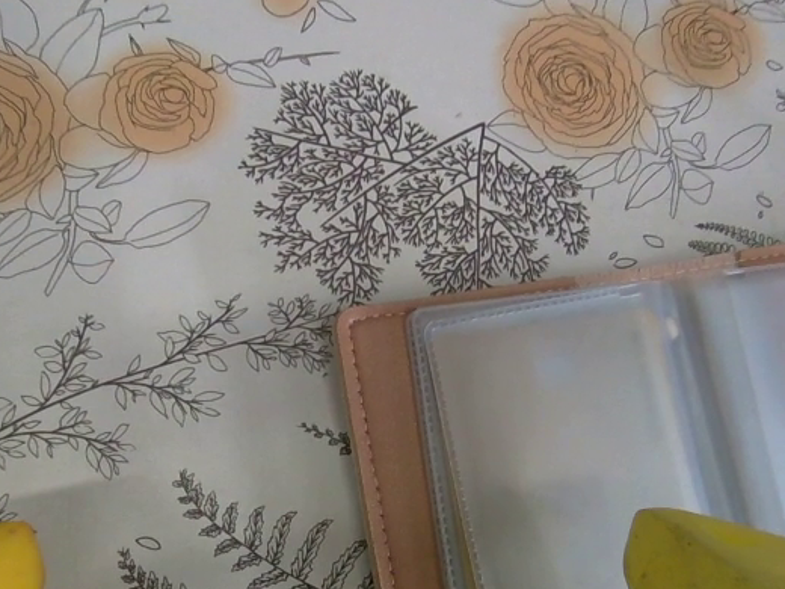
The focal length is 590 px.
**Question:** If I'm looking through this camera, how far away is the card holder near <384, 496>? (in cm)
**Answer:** 12.8

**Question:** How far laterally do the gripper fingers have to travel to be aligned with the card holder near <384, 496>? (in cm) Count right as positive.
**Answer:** +1.2

